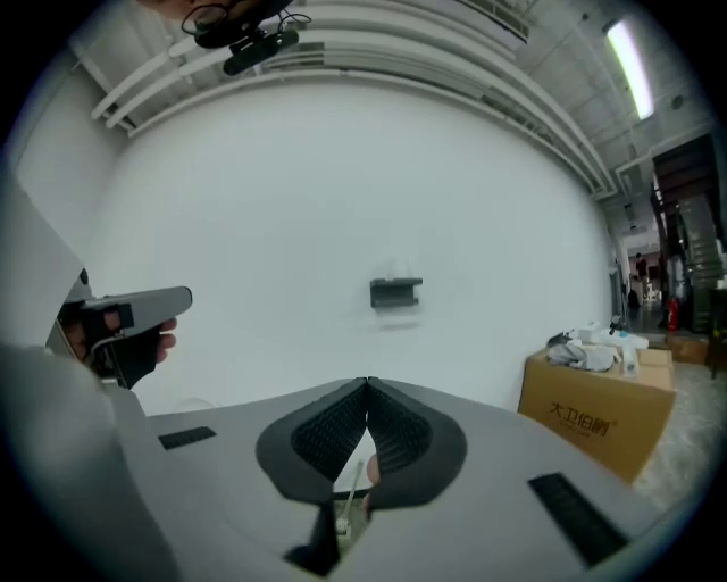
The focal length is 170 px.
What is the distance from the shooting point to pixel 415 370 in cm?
63.1

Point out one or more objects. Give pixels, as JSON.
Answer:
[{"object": "thin pale stick", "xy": [351, 492]}]

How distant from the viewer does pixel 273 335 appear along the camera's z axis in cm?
55.2

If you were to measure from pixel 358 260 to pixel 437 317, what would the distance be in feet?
1.240

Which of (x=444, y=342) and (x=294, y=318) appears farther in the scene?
(x=444, y=342)

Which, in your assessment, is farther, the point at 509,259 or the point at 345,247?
the point at 509,259

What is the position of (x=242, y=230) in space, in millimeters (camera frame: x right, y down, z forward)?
(-475, -242, 543)

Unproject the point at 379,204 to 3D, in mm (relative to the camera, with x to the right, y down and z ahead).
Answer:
(43, -357, 636)

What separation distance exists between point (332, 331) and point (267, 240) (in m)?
0.404

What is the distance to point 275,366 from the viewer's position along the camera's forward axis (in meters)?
0.548

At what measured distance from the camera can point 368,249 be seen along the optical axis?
619 mm

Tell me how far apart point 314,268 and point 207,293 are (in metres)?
0.432

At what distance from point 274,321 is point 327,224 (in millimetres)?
394

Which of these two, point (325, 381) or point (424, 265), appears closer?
point (325, 381)

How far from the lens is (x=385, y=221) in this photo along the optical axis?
2.084ft

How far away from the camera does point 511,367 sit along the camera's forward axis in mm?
715

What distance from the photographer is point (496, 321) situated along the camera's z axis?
703 millimetres

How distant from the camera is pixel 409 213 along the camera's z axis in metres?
0.654
